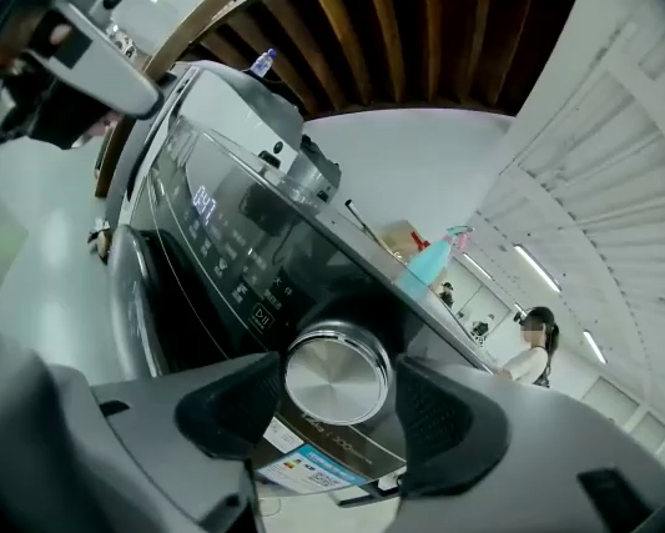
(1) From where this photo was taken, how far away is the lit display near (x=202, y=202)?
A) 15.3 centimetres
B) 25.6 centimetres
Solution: A)
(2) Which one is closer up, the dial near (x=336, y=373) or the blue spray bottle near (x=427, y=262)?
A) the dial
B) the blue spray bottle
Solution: A)
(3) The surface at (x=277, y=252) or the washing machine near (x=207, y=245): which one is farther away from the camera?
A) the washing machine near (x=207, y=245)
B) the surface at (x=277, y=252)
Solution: A)
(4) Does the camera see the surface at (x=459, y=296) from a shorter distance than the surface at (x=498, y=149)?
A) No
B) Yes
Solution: A)
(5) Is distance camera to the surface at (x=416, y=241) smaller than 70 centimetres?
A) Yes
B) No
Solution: B)
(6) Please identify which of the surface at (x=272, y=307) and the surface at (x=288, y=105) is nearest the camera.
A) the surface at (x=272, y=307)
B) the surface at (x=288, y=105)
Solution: A)
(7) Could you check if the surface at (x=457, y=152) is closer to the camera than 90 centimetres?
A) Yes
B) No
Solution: B)
